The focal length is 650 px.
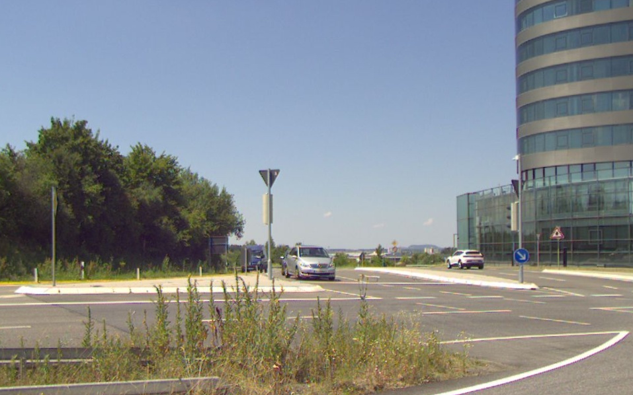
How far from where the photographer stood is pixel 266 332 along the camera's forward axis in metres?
6.39

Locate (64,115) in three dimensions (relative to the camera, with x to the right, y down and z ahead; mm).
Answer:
(-18595, -5894, 46315)

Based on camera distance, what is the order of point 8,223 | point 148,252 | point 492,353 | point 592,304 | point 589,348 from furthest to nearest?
point 148,252 → point 8,223 → point 592,304 → point 589,348 → point 492,353

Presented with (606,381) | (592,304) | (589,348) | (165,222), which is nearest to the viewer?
(606,381)

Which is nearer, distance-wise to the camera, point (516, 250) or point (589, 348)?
point (589, 348)

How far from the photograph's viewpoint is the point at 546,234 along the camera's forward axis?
157ft

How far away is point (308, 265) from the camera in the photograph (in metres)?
29.5

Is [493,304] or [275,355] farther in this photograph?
[493,304]

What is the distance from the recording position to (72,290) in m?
16.1

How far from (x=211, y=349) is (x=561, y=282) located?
943 inches

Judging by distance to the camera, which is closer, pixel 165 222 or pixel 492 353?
pixel 492 353

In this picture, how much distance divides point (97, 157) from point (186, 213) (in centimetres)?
1983

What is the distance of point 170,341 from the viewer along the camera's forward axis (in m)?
6.77

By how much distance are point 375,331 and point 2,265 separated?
91.3 feet

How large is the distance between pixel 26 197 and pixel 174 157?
20471mm

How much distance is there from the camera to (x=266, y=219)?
83.0 feet

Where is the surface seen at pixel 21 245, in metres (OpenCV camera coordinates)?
(-17.92, 2.75, 37.40)

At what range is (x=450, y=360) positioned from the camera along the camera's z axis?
29.4 feet

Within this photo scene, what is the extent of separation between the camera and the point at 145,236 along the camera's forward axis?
58.5 metres

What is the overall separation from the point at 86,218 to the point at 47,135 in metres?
7.12

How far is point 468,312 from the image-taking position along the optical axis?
1497 cm

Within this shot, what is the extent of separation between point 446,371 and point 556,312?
28.5 ft

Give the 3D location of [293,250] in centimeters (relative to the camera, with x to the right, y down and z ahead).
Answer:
(-118, 244, 3080)
